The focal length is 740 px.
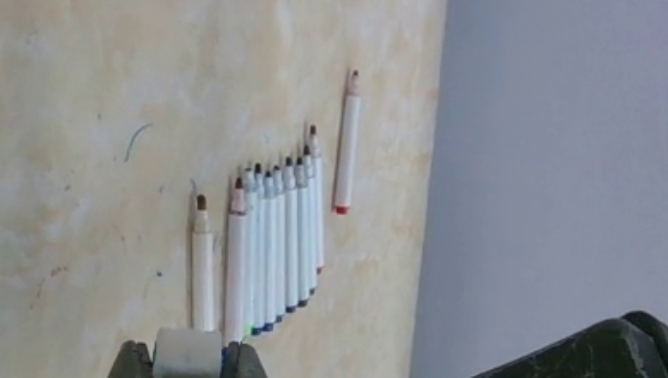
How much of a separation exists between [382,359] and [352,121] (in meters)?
0.226

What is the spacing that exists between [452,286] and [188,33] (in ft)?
1.620

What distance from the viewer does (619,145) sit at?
67.4 cm

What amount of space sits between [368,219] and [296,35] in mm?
176

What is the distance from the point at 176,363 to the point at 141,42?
0.586 feet

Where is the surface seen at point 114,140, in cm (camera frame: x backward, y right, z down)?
(-26.3, -8.0, -1.8)

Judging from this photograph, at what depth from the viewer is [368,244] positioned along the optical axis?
1.766 feet

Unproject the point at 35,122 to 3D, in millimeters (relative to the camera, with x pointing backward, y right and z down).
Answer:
(-225, -94, -22)

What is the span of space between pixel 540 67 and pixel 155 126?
478mm

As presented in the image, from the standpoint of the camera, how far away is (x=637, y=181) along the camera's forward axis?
67.2cm

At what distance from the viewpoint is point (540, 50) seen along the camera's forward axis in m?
0.690

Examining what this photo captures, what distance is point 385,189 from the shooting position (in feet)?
1.837

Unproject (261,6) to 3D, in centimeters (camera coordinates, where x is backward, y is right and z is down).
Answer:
(-35.5, -3.5, -8.5)

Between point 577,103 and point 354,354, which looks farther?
point 577,103

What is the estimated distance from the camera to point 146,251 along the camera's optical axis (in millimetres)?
289

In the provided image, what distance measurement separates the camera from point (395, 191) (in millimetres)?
584

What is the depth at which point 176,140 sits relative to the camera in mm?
300

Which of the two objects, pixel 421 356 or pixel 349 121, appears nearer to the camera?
pixel 349 121

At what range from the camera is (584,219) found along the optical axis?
27.21 inches

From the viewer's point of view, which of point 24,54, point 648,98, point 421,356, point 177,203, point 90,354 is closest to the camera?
point 24,54

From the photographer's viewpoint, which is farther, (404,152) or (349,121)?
(404,152)

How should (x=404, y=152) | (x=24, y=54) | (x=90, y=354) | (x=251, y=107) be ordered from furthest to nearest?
1. (x=404, y=152)
2. (x=251, y=107)
3. (x=90, y=354)
4. (x=24, y=54)

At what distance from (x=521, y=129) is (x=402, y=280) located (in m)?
0.181
